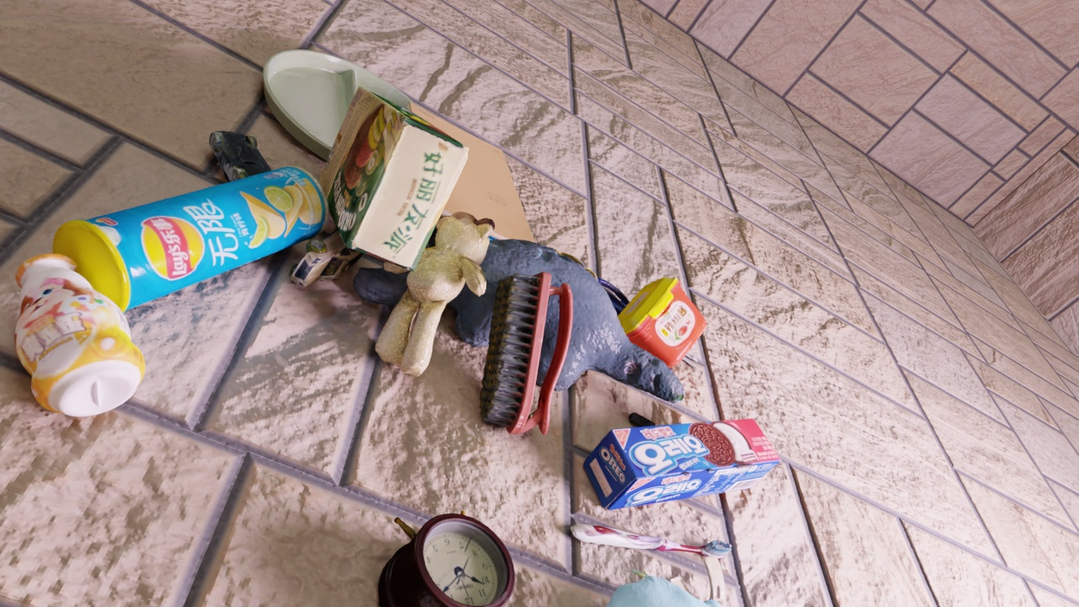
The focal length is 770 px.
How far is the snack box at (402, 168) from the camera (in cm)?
70.9
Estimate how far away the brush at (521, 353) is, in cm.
70.4
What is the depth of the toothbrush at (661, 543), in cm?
69.6
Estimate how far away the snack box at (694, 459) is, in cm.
75.7
